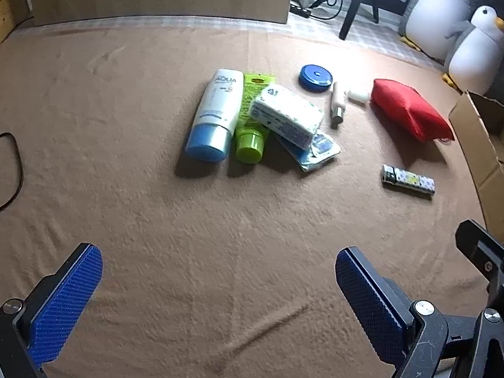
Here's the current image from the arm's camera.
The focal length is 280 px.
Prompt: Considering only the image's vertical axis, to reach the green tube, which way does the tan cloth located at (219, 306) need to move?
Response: up

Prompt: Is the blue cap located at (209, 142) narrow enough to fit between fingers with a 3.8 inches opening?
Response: yep

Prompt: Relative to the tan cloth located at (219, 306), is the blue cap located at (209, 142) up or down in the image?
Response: up

